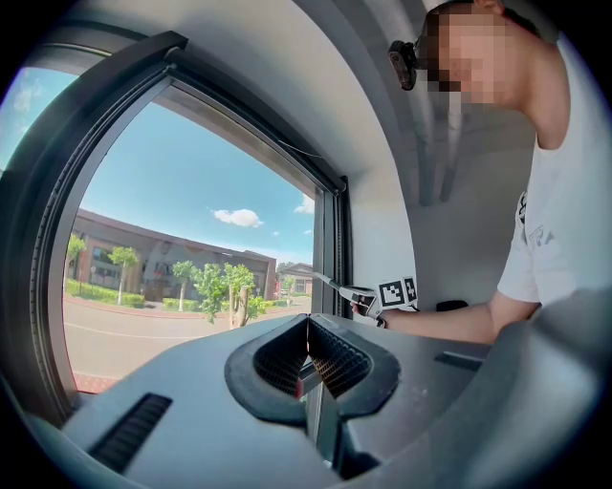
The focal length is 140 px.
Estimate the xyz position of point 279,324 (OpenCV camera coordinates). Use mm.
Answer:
(-18, 54, 89)

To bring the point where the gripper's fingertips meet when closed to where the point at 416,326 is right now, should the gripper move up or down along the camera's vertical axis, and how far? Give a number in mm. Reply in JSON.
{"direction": "down", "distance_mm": 146}

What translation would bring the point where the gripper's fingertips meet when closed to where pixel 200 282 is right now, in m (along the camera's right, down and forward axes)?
(-0.275, 0.045, 0.203)

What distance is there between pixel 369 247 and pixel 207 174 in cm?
64.4

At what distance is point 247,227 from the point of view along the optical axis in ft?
1.38

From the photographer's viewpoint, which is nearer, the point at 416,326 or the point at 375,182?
the point at 416,326

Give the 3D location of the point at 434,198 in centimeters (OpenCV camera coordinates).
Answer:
(132.5, -46.8, 116.8)

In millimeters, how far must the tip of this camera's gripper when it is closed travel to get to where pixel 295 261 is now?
456

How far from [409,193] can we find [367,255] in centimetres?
107.9

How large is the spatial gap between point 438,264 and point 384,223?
3.735ft

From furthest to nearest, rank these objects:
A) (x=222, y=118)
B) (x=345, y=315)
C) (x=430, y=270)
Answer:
(x=430, y=270)
(x=345, y=315)
(x=222, y=118)

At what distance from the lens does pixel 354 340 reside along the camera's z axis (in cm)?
6.7

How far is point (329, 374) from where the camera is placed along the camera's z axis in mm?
76

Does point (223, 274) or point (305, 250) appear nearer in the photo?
point (223, 274)

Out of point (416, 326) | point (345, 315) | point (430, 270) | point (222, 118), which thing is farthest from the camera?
point (430, 270)

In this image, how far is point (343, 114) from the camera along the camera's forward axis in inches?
16.25

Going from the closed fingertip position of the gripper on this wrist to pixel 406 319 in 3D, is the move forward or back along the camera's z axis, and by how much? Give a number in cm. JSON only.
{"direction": "forward", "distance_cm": 17.6}

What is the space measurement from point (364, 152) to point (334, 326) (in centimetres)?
72.8

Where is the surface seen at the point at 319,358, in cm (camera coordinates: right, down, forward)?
(1.0, 8.2, 8.7)

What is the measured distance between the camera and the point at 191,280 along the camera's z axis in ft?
0.97

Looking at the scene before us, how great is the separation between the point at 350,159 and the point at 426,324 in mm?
712

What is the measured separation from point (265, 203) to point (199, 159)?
24.1 centimetres

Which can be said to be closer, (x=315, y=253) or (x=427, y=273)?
(x=315, y=253)

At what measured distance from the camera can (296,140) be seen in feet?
1.46

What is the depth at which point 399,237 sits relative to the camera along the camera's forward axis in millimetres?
532

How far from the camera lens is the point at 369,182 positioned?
2.177ft

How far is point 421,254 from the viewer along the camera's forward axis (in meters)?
1.26
